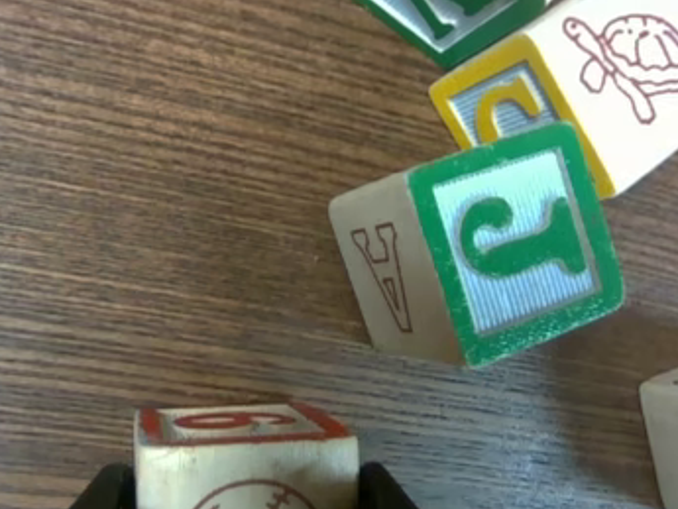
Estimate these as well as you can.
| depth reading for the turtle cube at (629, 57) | 0.106 metres. |
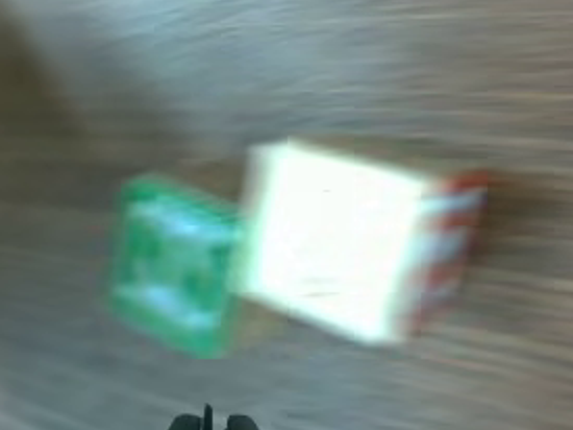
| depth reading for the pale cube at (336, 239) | 0.115 metres. |
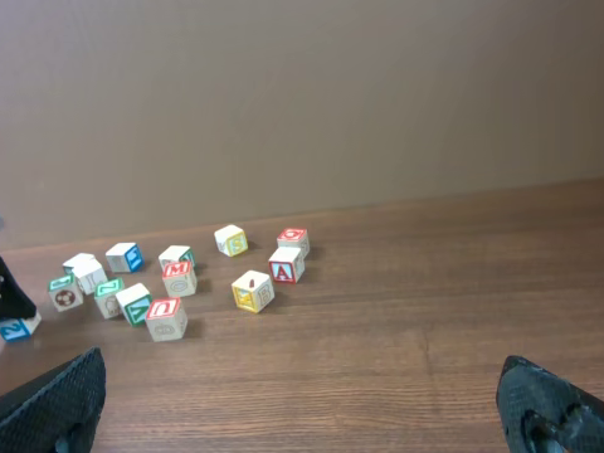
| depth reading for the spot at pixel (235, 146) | 0.596 metres. |
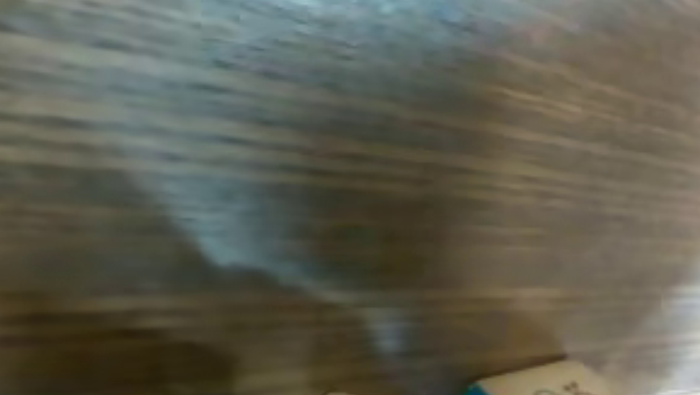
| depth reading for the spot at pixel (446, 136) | 0.096 metres. |
